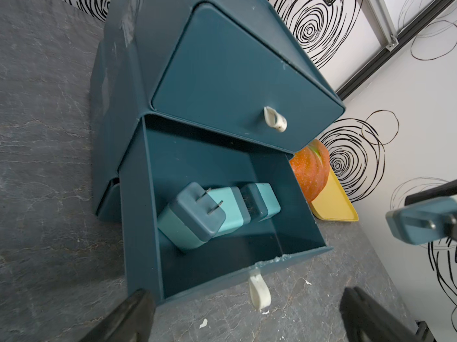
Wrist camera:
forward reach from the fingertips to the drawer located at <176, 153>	16.1 centimetres
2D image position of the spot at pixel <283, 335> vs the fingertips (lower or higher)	lower
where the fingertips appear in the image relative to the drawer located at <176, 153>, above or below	below
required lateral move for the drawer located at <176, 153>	left
